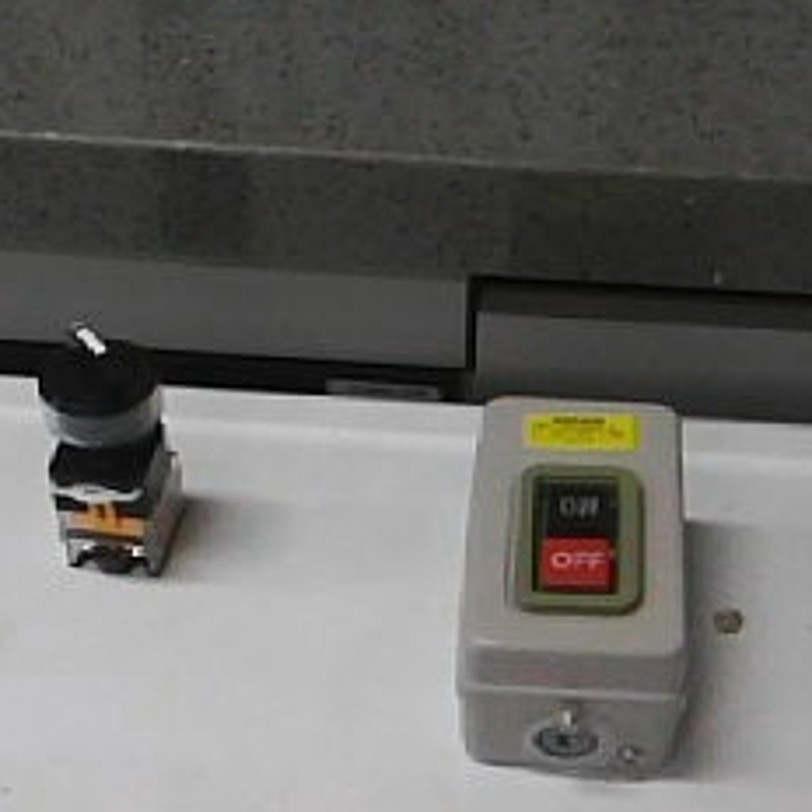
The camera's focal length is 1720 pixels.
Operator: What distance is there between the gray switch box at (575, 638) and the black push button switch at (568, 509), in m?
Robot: 0.044
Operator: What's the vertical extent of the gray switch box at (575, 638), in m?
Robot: 0.054
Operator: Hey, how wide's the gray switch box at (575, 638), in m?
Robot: 0.057
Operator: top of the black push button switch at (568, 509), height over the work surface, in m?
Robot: 0.053
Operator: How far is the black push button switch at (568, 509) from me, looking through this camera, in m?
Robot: 0.461
